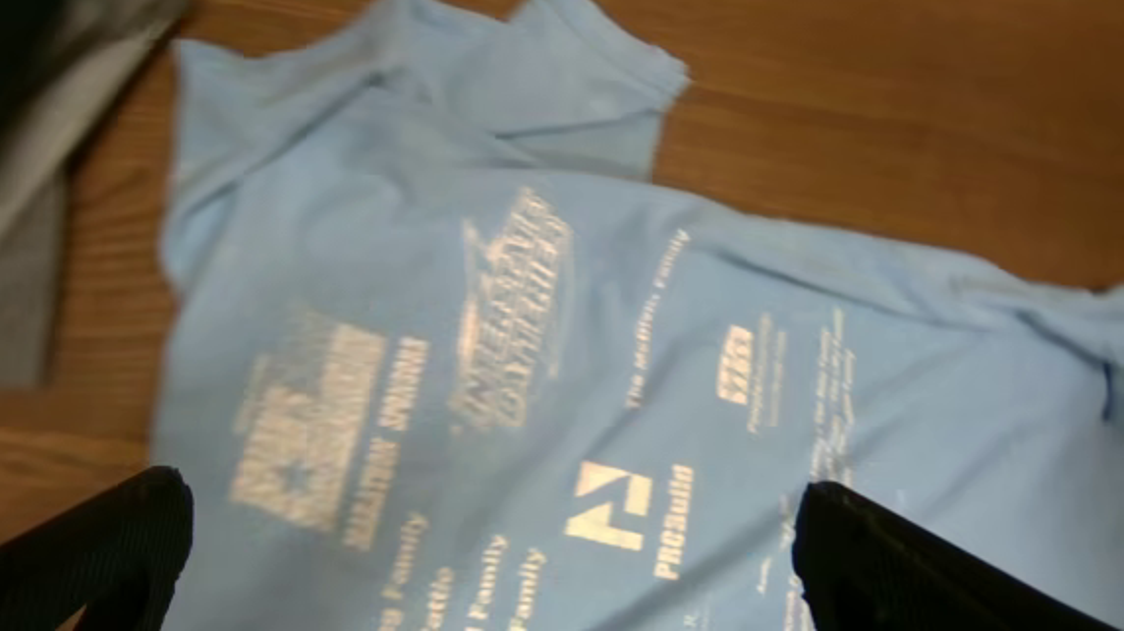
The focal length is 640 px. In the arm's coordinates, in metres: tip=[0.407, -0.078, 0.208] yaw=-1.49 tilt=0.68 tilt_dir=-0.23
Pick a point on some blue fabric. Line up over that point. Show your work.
Blue fabric: pixel (531, 366)
Going straight down, the gripper lands at: (384, 430)
Offset right in the picture ≈ 0.073 m
Offset up in the picture ≈ 0.032 m
Picture right, in the arm's axes = (cos(yaw), sin(yaw)) = (cos(-1.49), sin(-1.49)) = (0.081, -0.997)
Picture up, in the arm's axes = (-sin(yaw), cos(yaw)) = (0.997, 0.081)
Move = offset right × picture right + offset up × picture up = 0.073 × (0.081, -0.997) + 0.032 × (0.997, 0.081) = (0.038, -0.070) m
Goal = tip + move = (0.407, -0.078) + (0.038, -0.070) = (0.445, -0.148) m
Length of the move = √(0.038² + (-0.070)²) = 0.080 m
Lined up to begin with (within 0.02 m)? 0.080 ≥ 0.02, so no
